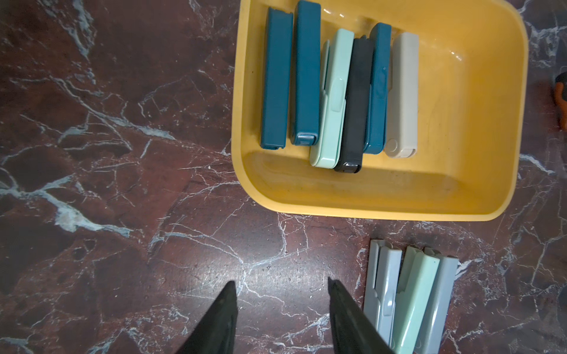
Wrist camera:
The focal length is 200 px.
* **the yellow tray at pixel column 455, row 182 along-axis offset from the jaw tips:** 8.1 inches
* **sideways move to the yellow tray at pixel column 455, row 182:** right: 10.5 inches
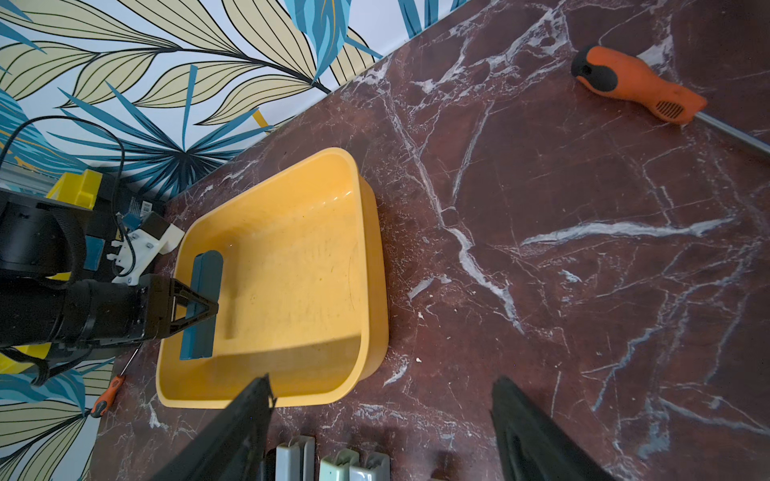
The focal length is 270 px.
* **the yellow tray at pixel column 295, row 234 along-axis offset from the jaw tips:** 12.0 inches
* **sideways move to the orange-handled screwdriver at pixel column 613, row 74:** right: 7.7 inches
